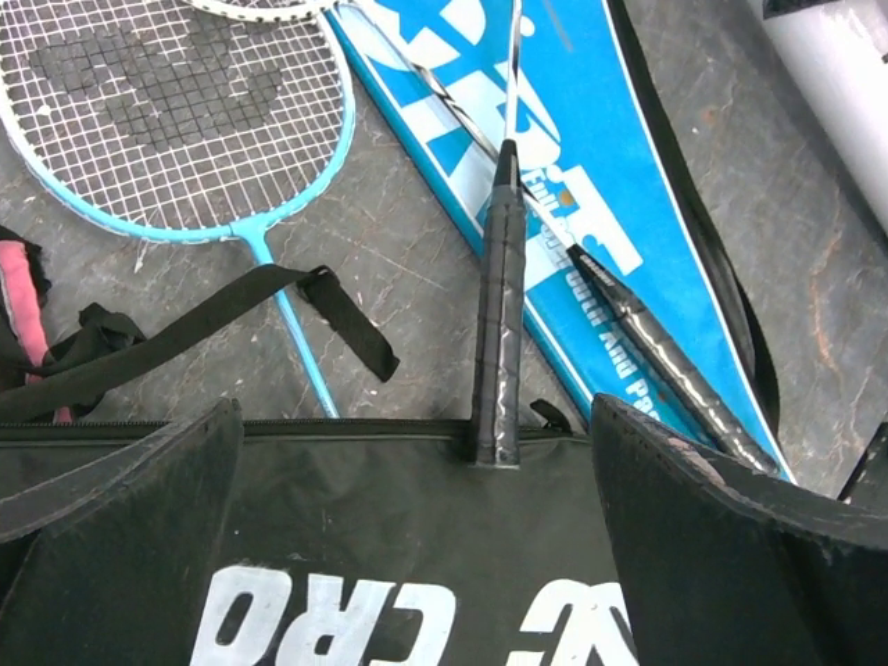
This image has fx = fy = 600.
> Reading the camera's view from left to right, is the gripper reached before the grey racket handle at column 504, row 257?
Yes
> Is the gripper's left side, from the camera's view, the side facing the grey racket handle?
No
